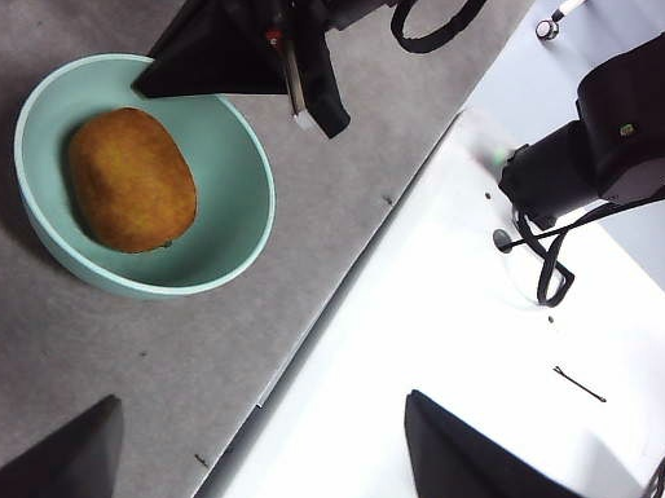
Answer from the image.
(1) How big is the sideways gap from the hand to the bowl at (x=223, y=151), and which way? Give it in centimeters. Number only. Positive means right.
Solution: -2.4
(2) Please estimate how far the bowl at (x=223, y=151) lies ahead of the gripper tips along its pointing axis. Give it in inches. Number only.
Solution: 8.1
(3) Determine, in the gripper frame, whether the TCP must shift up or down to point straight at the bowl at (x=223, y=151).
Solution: up
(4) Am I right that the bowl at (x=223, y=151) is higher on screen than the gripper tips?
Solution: yes
